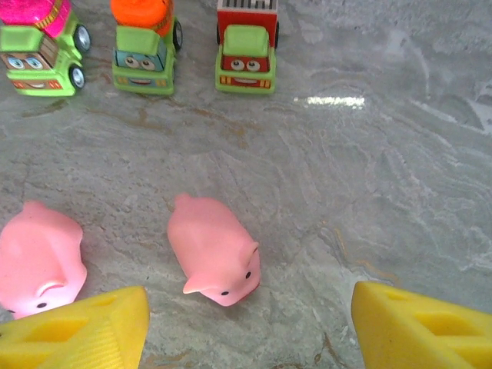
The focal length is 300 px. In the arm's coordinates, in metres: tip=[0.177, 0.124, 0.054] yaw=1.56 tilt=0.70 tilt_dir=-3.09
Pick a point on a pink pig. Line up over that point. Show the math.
Pink pig: pixel (215, 250)
Spot straight below the gripper: (254, 290)
Gap right in the picture ~ -0.015 m
Gap up in the picture ~ 0.016 m
Picture right, in the arm's axes = (cos(yaw), sin(yaw)) = (cos(1.56), sin(1.56)) = (0.011, 1.000)
Picture up, in the arm's axes = (-sin(yaw), cos(yaw)) = (-1.000, 0.011)
Move = gap right * picture right + gap up * picture up = -0.015 * (0.011, 1.000) + 0.016 * (-1.000, 0.011) = (-0.016, -0.015) m
Goal = tip + move = (0.177, 0.124) + (-0.016, -0.015) = (0.161, 0.109) m
Distance to move = sqrt((-0.016)**2 + (-0.015)**2) = 0.022 m
Lined up before moving (within 0.02 m)? 0.022 >= 0.02, so no
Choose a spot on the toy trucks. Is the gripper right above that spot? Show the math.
Toy trucks: pixel (142, 58)
Spot straight below the gripper: (254, 290)
Gap right in the picture ~ -0.048 m
Gap up in the picture ~ 0.101 m
Picture right, in the arm's axes = (cos(yaw), sin(yaw)) = (cos(1.56), sin(1.56)) = (0.011, 1.000)
Picture up, in the arm's axes = (-sin(yaw), cos(yaw)) = (-1.000, 0.011)
Move = gap right * picture right + gap up * picture up = -0.048 * (0.011, 1.000) + 0.101 * (-1.000, 0.011) = (-0.102, -0.047) m
Goal = tip + move = (0.177, 0.124) + (-0.102, -0.047) = (0.075, 0.077) m
Distance to move = sqrt((-0.102)**2 + (-0.047)**2) = 0.112 m
Lined up (within 0.02 m)? 0.112 >= 0.02, so no
